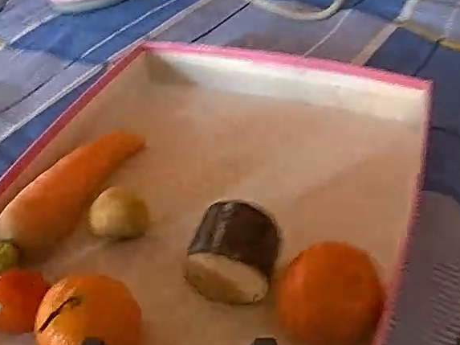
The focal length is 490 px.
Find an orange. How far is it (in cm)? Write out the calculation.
Position in the image: (329, 291)
Opposite edges: (311, 344), (350, 245)
Size in the image = √((350 - 311)² + (344 - 245)²) = 106 px
True size ≈ 3.7 cm
Depth = focal length · true size / size in the image = 490 · 3.7 / 106 = 17.1 cm
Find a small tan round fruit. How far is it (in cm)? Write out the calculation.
Position in the image: (119, 215)
Opposite edges: (88, 213), (148, 213)
Size in the image = 148 - 88 = 60 px
True size ≈ 2.8 cm
Depth = focal length · true size / size in the image = 490 · 2.8 / 60 = 22.9 cm
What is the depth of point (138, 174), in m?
0.267
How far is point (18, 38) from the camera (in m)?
0.476
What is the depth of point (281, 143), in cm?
26.4
